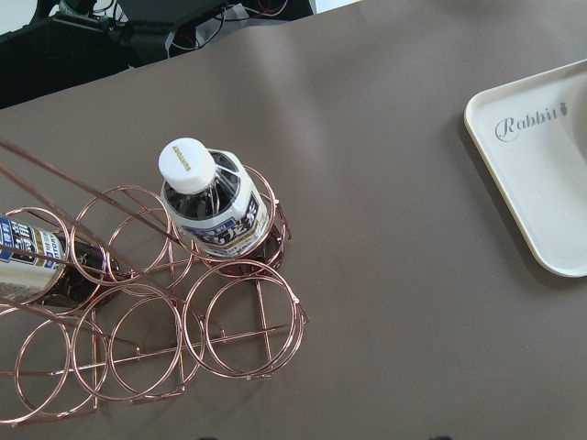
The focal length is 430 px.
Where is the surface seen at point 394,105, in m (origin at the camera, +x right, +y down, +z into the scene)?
(0.118, -0.137, 0.499)

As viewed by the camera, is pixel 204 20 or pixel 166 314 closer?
pixel 166 314

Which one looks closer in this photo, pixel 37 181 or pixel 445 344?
pixel 445 344

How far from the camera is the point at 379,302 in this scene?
0.427m

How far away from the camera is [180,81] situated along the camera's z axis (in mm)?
542

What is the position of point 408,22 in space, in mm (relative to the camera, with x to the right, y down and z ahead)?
(144, -252, 537)

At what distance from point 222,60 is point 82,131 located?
197mm

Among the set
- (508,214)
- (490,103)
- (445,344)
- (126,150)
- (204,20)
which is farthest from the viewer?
(204,20)

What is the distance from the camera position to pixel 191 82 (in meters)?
0.540

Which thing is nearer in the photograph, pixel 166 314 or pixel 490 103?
pixel 166 314

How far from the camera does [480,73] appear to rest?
1.646ft

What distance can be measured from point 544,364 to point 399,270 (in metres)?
0.154

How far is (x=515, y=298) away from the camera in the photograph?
415 millimetres

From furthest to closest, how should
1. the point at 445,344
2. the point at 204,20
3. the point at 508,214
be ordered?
1. the point at 204,20
2. the point at 508,214
3. the point at 445,344

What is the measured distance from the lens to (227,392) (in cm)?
41.3

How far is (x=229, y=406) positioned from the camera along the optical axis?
40.8 cm

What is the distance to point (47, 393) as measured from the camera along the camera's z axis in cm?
43.0

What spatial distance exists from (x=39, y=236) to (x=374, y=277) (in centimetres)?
30.3

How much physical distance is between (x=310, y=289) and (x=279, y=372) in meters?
0.087

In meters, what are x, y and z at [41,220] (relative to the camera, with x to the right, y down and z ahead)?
(-0.294, -0.002, 0.496)

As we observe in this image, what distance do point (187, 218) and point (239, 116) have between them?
26.8 cm

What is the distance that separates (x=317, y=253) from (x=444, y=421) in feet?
0.641

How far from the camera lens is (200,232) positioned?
0.286 m
